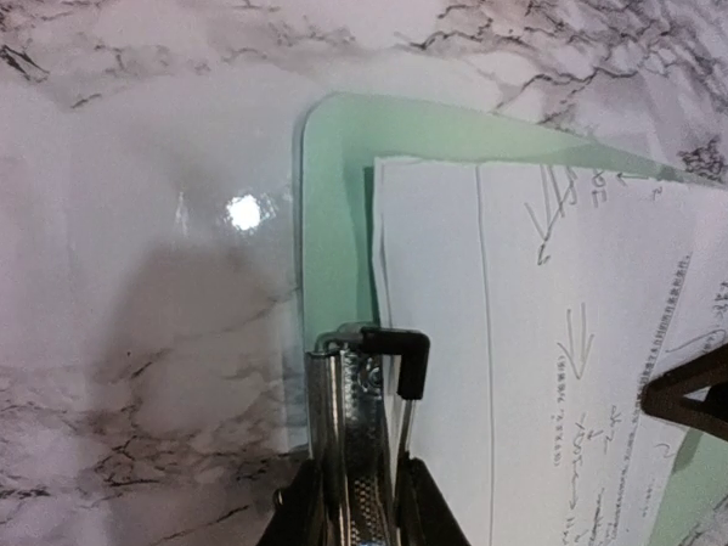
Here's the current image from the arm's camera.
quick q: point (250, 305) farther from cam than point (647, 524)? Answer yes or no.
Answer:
no
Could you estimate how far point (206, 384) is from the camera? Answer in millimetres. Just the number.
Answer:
92
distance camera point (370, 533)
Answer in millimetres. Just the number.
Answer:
97
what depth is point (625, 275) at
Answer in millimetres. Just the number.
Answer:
137
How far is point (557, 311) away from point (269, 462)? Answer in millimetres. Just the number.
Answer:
97
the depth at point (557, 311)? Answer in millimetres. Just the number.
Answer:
123
